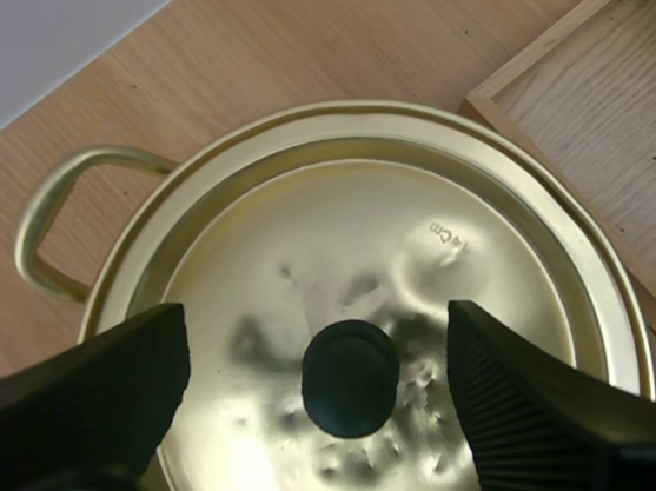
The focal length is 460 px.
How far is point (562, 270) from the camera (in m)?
0.14
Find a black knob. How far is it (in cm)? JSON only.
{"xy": [351, 378], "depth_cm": 10.9}
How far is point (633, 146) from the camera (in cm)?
21.0
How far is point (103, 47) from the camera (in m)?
0.23
